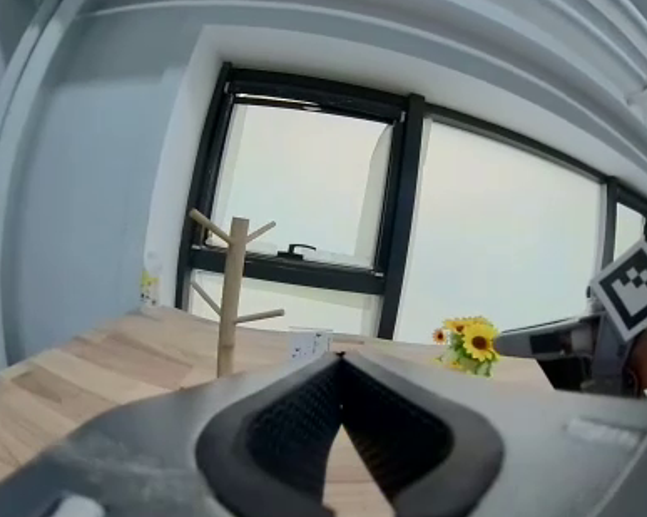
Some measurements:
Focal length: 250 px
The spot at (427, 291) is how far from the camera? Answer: About 116.6 centimeters.
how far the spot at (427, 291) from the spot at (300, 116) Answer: About 103.9 centimeters.
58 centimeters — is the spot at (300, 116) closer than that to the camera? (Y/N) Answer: N.
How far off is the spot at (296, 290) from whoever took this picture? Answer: About 113.5 centimeters.
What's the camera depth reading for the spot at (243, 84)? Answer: About 96.4 centimeters.
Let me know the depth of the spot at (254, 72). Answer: About 97.1 centimeters.
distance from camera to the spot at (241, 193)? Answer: About 110.7 centimeters.
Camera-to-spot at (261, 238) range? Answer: About 113.7 centimeters.
